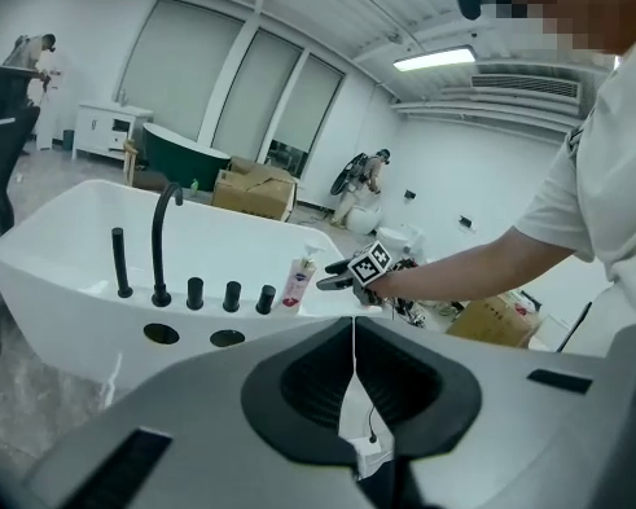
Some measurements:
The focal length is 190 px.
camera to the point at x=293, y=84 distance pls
The depth of the point at x=293, y=84 is 243 cm.
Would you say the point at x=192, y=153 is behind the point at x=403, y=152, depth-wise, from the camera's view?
No.
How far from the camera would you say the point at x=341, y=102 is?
In camera coordinates, the point at x=341, y=102 has a depth of 278 cm.
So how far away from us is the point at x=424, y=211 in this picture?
The estimated depth of the point at x=424, y=211 from the camera is 279 cm.
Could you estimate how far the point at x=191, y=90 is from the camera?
Looking through the camera, the point at x=191, y=90 is about 209 cm away.
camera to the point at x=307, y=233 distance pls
From where the picture was taken, the point at x=307, y=233 is about 122 cm away.
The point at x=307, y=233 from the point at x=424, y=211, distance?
The distance from the point at x=307, y=233 to the point at x=424, y=211 is 243 cm.
